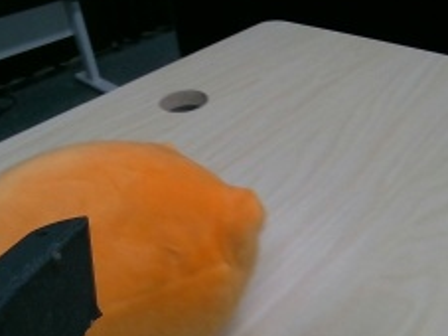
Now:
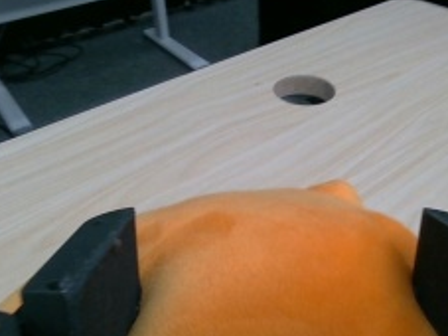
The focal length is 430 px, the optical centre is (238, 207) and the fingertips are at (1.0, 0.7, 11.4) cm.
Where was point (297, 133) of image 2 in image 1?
[173, 134]
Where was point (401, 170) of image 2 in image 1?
[250, 148]
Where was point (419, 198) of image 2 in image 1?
[260, 165]
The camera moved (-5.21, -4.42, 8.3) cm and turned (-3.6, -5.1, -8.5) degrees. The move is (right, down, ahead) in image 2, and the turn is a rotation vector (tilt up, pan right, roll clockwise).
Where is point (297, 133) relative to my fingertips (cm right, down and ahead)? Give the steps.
Match in image 1: (173, 134)
Lens distortion: small
Without the rotation = (173, 134) rotated by (3.6, 5.1, 8.5) degrees = (225, 101)
Parallax in x = 225 - 297 = -72 px
Pixels from centre = 225 - 238 = -13 px
Depth = (focal length * move right - pixels from centre * move ahead) / parallax = (430 * (-5.21) - (-13) * 8.3) / (-72) = (-2240.3 - (-107.9)) / (-72) = -2132.4 / (-72) = 29.6 cm
Right of the camera = (x - centre x) * depth / focal length = (297 - 238) * 29.6 / 430 = 4.1 cm
Down from the camera = (y - centre y) * depth / focal length = (133 - 207) * 29.6 / 430 = -5.1 cm
Offset = (right, down, depth) - fingertips = (4.1, -5.1, 29.6) - (1.0, 0.7, 11.4) = (3.1, -5.8, 18.2) cm
Between the fingers? no
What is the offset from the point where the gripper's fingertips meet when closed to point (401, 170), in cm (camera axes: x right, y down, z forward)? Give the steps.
Match in image 1: (250, 148)
Lens distortion: small
Without the rotation = (250, 148) rotated by (3.6, 5.1, 8.5) degrees = (300, 125)
Parallax in x = 300 - 401 = -101 px
Pixels from centre = 300 - 238 = 62 px
Depth = (focal length * move right - pixels from centre * move ahead) / parallax = (430 * (-5.21) - 62 * 8.3) / (-101) = (-2240.3 - 514.6) / (-101) = -2754.9 / (-101) = 27.3 cm
Right of the camera = (x - centre x) * depth / focal length = (401 - 238) * 27.3 / 430 = 10.3 cm
Down from the camera = (y - centre y) * depth / focal length = (170 - 207) * 27.3 / 430 = -2.3 cm
Offset = (right, down, depth) - fingertips = (10.3, -2.3, 27.3) - (1.0, 0.7, 11.4) = (9.3, -3.0, 15.9) cm
Between the fingers? no
